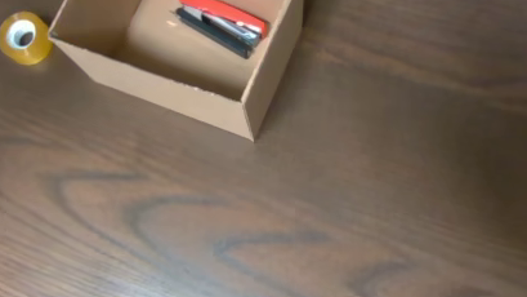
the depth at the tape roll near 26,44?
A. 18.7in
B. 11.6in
A
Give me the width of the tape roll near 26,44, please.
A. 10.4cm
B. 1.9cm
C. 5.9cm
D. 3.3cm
C
